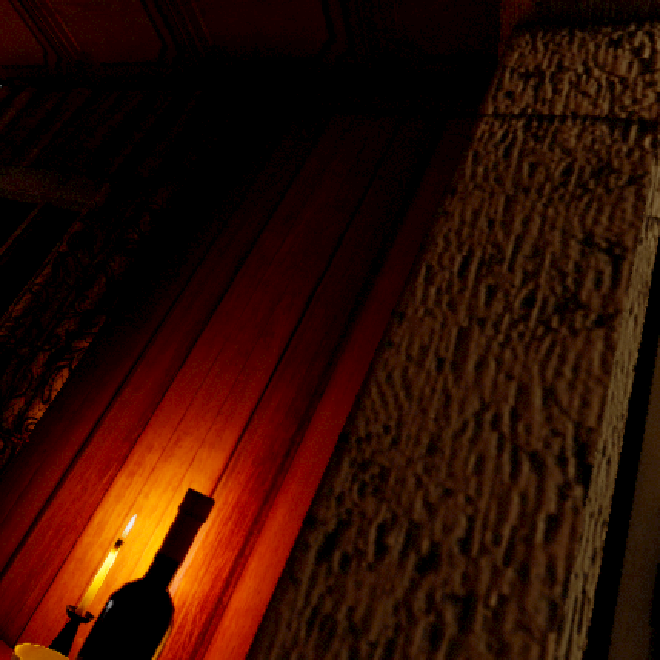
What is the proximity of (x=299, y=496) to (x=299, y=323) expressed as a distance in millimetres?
498

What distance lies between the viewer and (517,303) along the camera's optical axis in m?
0.54

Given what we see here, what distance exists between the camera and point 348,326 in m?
1.40

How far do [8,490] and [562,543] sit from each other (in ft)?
4.96

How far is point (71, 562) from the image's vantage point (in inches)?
48.1

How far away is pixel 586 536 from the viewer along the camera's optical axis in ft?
1.76

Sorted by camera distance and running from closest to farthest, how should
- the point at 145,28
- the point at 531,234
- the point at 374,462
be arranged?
the point at 374,462 → the point at 531,234 → the point at 145,28

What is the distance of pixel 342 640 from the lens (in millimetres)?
409

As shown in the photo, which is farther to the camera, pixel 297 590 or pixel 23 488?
pixel 23 488

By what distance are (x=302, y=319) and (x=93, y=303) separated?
2.12ft

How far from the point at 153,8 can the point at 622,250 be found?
222 centimetres

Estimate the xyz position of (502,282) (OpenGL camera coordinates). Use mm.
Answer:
(191, 53, -557)

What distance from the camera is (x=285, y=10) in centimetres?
182

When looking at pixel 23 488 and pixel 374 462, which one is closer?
pixel 374 462

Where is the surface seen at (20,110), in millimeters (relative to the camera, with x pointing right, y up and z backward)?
(-1436, 1020, -2231)

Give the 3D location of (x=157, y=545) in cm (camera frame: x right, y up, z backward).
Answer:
(-43, -53, -119)

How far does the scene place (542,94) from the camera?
703mm

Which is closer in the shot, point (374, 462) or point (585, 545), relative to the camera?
point (374, 462)

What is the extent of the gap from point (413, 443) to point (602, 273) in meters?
0.27

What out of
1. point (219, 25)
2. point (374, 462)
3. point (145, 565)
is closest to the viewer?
point (374, 462)

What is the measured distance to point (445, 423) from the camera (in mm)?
487

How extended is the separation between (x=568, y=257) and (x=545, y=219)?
2.4 inches

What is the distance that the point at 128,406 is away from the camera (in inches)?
56.5
